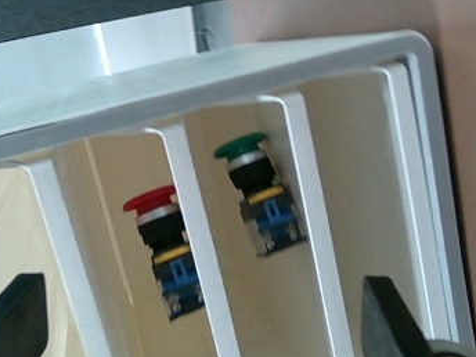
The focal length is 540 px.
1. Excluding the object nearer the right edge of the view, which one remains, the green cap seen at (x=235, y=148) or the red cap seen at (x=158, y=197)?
the red cap
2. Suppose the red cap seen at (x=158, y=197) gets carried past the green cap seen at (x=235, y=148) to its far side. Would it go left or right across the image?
right
